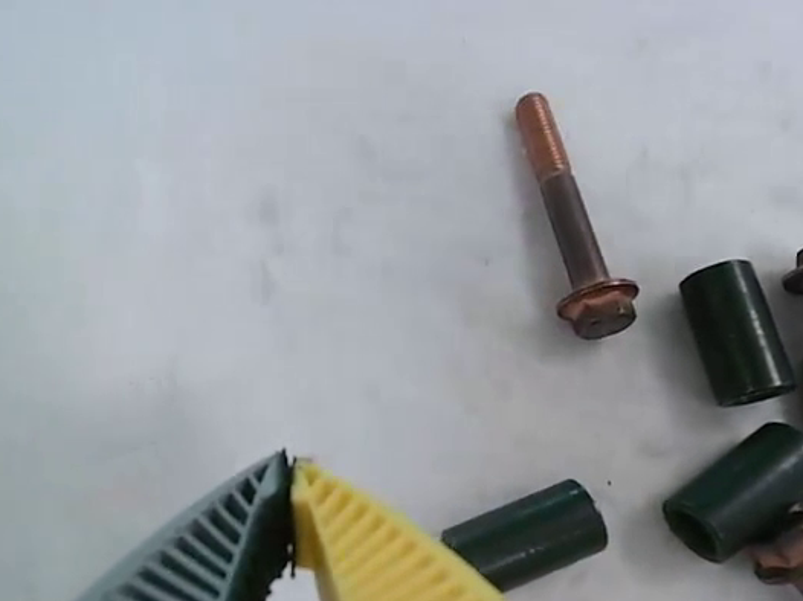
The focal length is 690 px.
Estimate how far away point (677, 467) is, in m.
0.186
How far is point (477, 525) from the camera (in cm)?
17.8
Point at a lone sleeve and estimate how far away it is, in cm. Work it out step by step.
Location: (525, 533)
Edges: (511, 503), (541, 575)
Span in the image = √((541 − 511)² + (575 − 503)²) = 78 px
Physical span ≈ 1.9 cm
Distance = focal length × physical span / span in the image = 690 × 1.9 / 78 = 16.8 cm
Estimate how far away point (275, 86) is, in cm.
23.5
